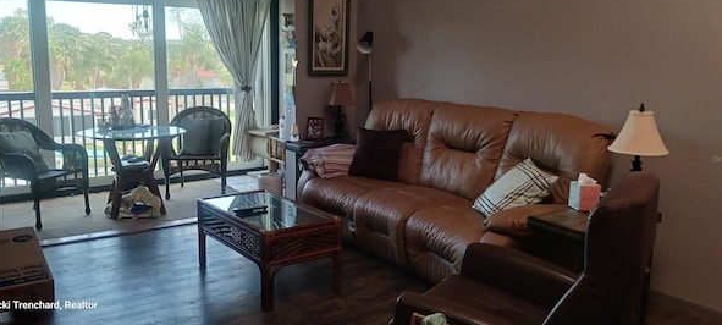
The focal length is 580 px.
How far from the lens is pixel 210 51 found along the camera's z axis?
20.1 ft

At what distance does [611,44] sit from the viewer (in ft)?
10.9

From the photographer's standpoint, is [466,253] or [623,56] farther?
[623,56]

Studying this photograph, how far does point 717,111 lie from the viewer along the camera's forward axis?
2881 mm

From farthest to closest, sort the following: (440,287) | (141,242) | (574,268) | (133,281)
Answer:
(141,242), (133,281), (574,268), (440,287)

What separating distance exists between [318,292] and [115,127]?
2.71 meters

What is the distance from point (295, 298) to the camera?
3.17 meters

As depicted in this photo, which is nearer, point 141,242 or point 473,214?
point 473,214

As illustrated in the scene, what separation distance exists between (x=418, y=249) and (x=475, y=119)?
103cm

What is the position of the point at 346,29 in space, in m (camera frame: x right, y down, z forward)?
(-0.13, -1.20, 5.23)

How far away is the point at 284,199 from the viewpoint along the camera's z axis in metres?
3.72

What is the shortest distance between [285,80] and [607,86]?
3446 mm

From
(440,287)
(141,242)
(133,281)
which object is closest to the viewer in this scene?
(440,287)

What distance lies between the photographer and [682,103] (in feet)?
9.89

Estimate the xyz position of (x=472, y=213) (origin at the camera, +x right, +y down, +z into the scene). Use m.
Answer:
(0.64, 0.29, 3.32)

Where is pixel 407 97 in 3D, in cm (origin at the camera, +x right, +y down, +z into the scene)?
(39, -55, 484)

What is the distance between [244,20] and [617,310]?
5162mm

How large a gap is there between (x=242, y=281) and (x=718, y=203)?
2.60m

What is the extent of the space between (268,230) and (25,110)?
3522 mm

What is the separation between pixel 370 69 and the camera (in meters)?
5.22

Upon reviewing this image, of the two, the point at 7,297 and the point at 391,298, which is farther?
the point at 391,298

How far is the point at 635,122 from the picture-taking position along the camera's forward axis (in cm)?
278

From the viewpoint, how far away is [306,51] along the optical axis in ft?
16.7
